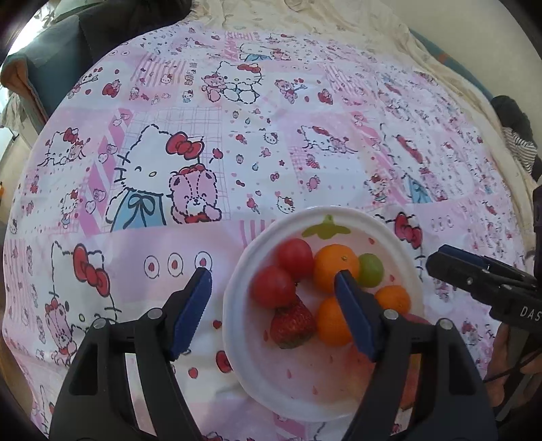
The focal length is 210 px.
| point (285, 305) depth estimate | 5.7 inches |
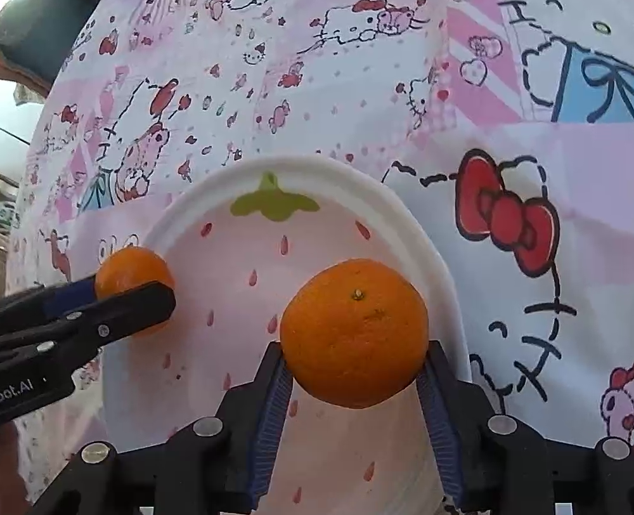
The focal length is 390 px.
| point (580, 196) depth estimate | 4.2 inches |
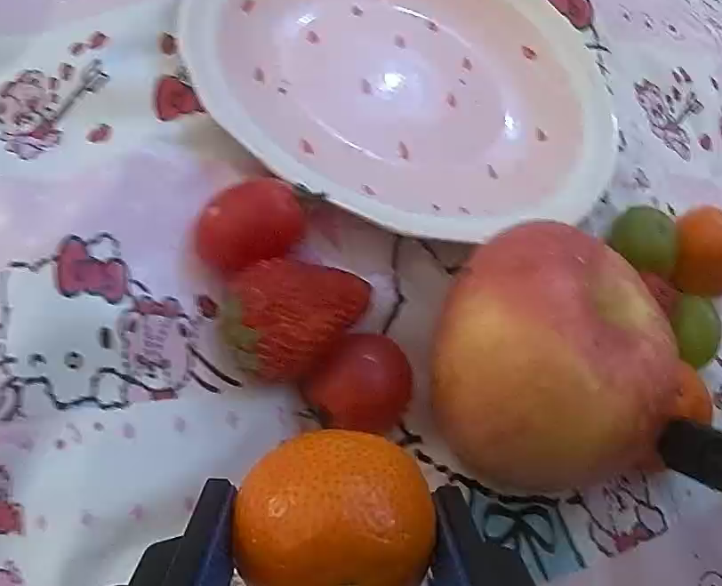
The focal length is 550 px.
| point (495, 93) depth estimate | 9.9 inches |
